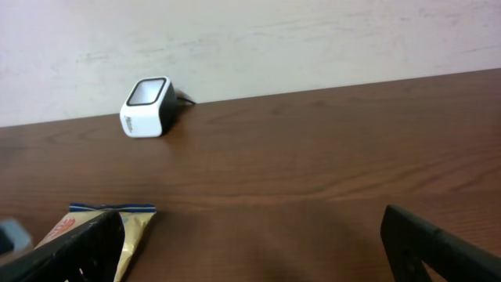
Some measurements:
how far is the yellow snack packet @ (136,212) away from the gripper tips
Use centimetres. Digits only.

25.6

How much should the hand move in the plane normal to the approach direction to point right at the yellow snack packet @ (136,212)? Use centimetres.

left: 13.6 / down: 13.6

